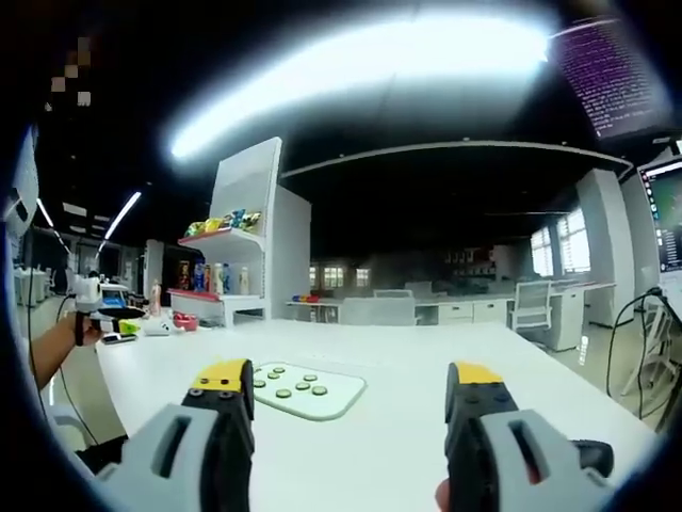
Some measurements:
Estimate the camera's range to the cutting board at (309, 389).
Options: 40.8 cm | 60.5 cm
40.8 cm
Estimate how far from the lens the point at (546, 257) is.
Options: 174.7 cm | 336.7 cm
336.7 cm
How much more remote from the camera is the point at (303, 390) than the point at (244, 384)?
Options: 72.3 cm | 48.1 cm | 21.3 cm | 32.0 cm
32.0 cm
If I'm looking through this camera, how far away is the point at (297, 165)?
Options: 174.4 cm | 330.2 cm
330.2 cm
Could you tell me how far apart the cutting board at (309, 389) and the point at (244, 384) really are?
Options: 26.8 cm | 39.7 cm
39.7 cm
